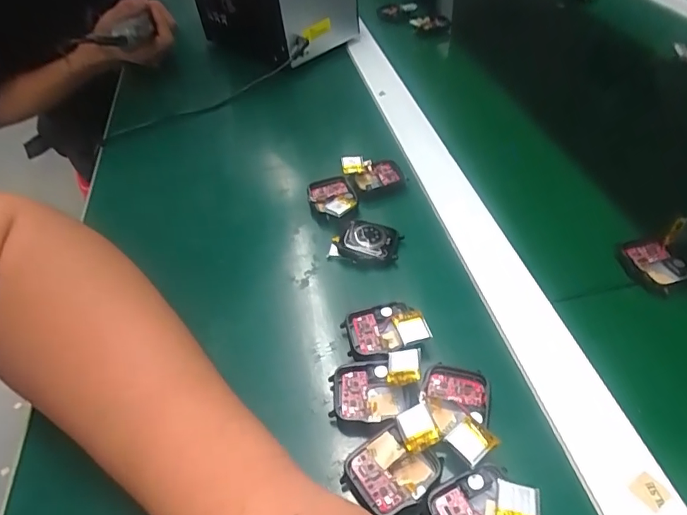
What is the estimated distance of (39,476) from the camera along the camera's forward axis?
26.2 cm

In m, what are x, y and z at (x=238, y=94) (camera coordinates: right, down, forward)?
(-0.120, -0.187, 0.541)

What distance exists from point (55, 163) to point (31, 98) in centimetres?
32.8

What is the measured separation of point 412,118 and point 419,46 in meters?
0.16

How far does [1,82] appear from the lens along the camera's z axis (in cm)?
67.7

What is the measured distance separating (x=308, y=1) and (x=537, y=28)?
0.65m

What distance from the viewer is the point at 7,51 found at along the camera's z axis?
2.130ft

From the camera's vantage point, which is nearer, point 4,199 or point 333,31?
point 4,199

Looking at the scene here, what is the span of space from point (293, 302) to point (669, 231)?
26.0 cm

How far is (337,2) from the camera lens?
0.59 m

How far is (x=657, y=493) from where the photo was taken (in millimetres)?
230

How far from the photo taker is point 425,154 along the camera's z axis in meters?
0.61

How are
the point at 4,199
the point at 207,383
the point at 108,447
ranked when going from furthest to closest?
the point at 4,199
the point at 207,383
the point at 108,447

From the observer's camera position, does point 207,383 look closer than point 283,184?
Yes

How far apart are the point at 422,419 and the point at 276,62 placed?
461 millimetres

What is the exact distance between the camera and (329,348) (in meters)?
0.30

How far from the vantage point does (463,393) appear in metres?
0.27

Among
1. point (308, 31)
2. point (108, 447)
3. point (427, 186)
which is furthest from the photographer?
point (427, 186)

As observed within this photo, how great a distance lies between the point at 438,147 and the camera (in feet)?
1.98

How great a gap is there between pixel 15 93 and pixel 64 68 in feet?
0.28

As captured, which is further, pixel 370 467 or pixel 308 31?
pixel 308 31

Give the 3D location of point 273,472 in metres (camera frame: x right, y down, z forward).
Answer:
(-0.031, 0.095, 0.207)

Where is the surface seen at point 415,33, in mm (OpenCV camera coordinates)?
(96, -302, 634)
